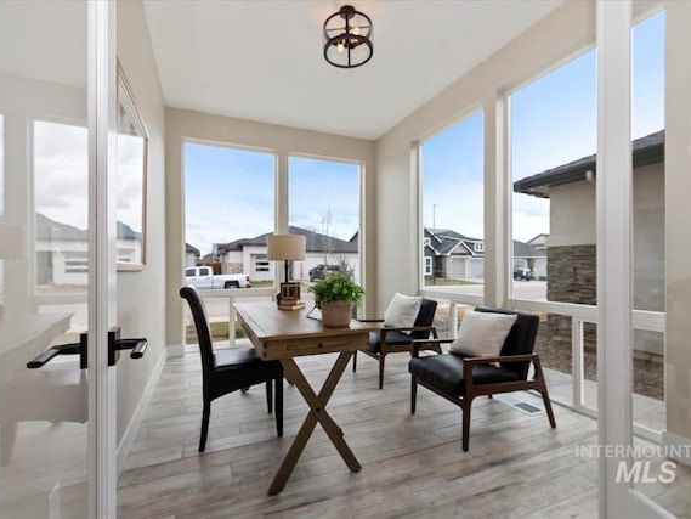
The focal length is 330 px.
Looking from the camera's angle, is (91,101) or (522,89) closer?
(91,101)

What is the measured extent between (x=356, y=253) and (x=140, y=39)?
12.1ft

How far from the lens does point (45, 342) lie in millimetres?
783

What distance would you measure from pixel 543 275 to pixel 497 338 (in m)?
0.88

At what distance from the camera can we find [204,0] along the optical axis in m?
2.54

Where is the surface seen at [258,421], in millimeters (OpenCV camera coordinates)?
(-666, 1226, 2474)

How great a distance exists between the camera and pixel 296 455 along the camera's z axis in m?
1.80

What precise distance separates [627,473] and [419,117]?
4056mm

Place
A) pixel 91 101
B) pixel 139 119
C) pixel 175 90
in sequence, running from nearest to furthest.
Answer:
pixel 91 101
pixel 139 119
pixel 175 90

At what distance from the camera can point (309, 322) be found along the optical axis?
7.02 ft

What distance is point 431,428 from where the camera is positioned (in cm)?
240

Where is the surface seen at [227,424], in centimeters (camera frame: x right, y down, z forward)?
(-87, 122, 241)

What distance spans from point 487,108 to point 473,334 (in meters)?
2.23

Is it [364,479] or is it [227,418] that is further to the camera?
[227,418]

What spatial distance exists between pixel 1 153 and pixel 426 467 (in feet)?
7.42

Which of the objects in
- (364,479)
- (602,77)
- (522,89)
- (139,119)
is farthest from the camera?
(522,89)

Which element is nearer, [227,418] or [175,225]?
[227,418]

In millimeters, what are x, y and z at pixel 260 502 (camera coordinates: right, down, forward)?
(-429, 1221, 1639)

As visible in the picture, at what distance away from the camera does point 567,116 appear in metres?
2.78

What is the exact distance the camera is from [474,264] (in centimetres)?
359

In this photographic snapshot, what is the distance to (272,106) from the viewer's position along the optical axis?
13.7 feet

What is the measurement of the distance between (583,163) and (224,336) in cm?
446

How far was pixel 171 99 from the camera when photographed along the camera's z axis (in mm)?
3984
